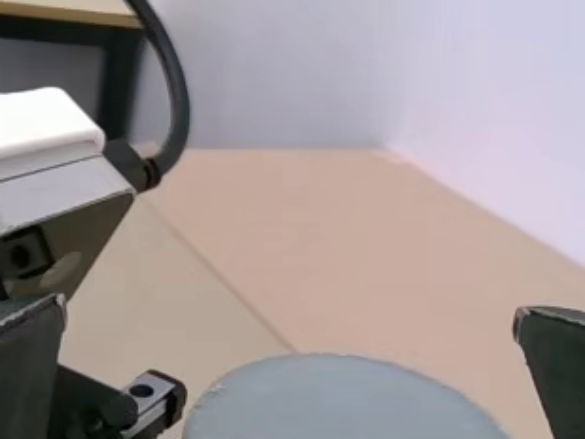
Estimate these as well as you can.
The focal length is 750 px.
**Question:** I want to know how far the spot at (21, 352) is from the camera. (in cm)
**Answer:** approx. 8.0 cm

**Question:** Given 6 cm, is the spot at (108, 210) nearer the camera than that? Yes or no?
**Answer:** no

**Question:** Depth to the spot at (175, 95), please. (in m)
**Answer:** approx. 0.199 m

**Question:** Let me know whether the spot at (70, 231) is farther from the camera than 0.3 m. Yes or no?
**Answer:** no

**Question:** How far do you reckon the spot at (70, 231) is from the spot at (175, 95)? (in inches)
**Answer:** approx. 2.9 in

